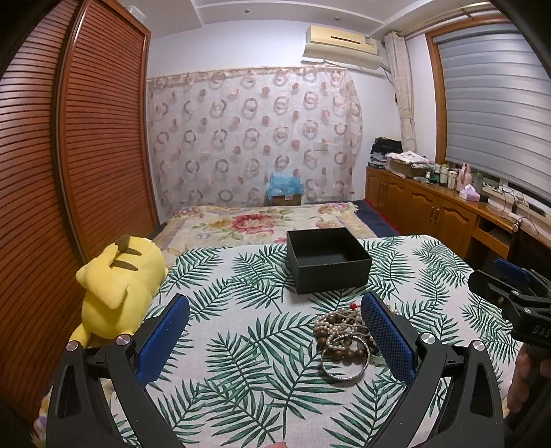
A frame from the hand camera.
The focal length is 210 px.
Nearer to camera: point 129,98, or point 205,75? Answer: point 129,98
At what distance from the camera does point 107,210 appear in millimeters? Number only. Answer: 734
How much more depth does point 271,73 have than point 281,320 in millimeters? Number only. Answer: 1420
Point 258,134 and point 394,323: which one is nearer to the camera? Answer: point 394,323
